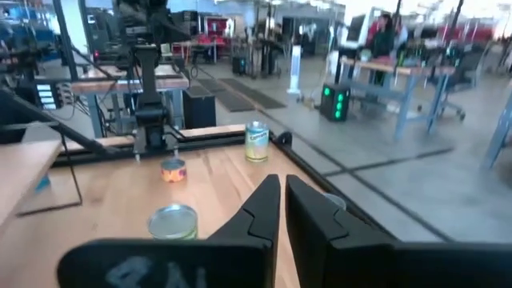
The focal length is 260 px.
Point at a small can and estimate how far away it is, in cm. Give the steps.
Pixel: (257, 128)
Opposite edges: (255, 161), (258, 121)
Size in pixels = √((258 - 255)² + (161 - 121)²) = 40 px
True size ≈ 11.4 cm
Distance from the camera = focal length · true size / size in pixels = 260 · 11.4 / 40 = 74.1 cm
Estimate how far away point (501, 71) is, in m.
4.65
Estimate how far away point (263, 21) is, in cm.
531.5
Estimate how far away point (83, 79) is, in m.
1.93
